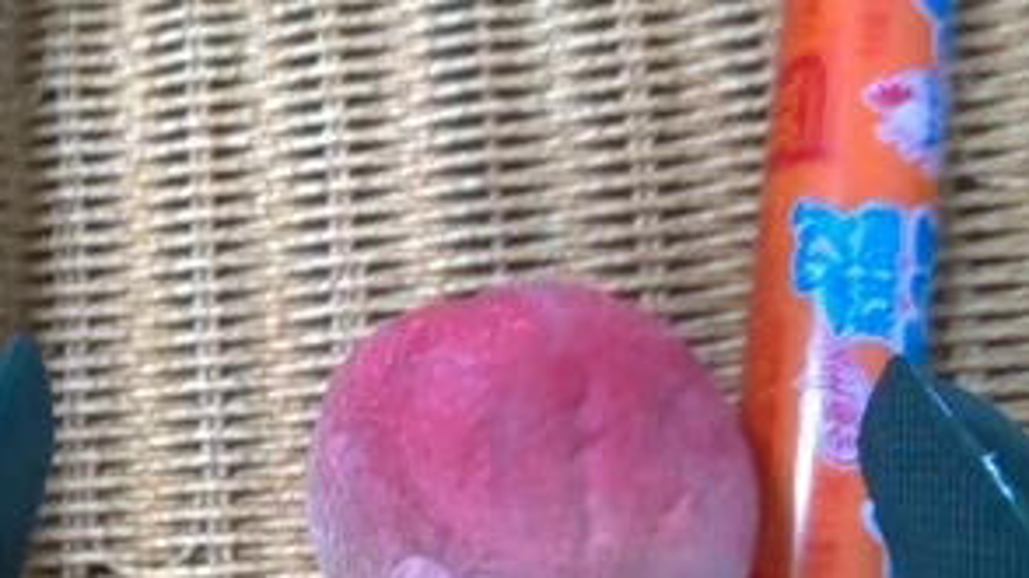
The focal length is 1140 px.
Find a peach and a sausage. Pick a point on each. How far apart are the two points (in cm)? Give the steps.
Peach: pixel (537, 506), depth ≈ 16.0 cm
Sausage: pixel (852, 264), depth ≈ 18.9 cm
Gap across the image ≈ 6.9 cm
Depth gap = 18.9 - 16.0 = 2.9 cm
Distance = √(gap across the image² + depth gap²) = √(6.9² + 2.9²) = 7.5 cm
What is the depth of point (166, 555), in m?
0.229
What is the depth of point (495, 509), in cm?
16.0
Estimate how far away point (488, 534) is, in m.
0.161
